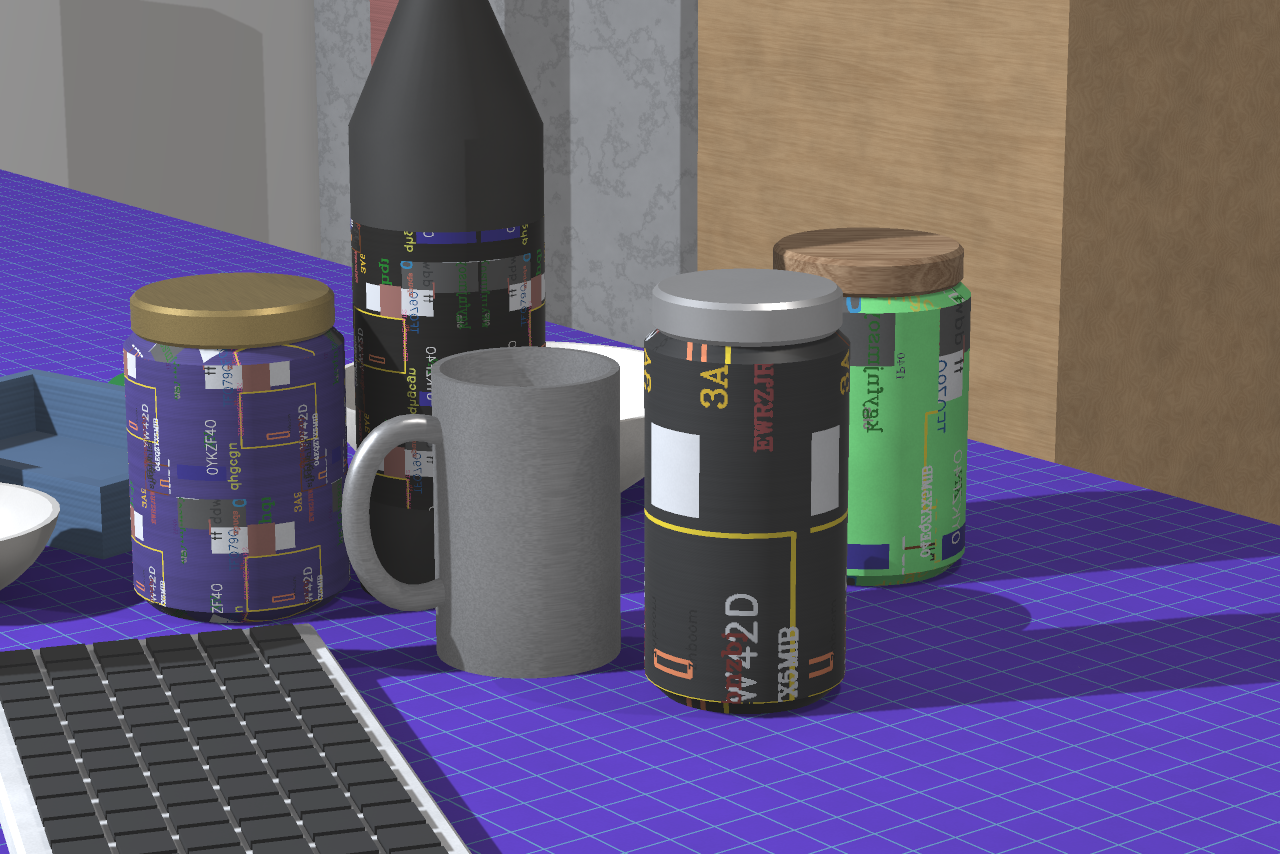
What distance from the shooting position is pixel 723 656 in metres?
1.045

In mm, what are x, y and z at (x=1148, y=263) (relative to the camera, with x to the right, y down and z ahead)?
(474, -152, 2788)

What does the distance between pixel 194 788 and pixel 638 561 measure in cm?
33.6

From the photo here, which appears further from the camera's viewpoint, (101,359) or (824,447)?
(101,359)

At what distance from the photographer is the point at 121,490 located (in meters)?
1.246

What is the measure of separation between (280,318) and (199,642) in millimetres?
130

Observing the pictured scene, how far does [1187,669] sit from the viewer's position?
43.41 inches

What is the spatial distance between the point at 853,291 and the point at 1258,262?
1788mm

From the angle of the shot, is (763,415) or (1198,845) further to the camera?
(763,415)

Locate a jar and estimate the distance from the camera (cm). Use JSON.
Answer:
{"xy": [236, 446], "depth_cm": 113.6}

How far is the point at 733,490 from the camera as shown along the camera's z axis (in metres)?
1.030

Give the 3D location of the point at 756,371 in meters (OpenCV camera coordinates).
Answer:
(0.040, -0.019, 1.020)

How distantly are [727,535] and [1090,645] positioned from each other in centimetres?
17.5

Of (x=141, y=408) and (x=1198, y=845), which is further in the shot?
(x=141, y=408)

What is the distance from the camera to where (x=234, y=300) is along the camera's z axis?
1.147 meters

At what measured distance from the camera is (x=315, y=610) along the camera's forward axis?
3.854 ft

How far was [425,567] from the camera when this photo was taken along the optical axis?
46.20 inches

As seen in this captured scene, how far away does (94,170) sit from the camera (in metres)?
4.680
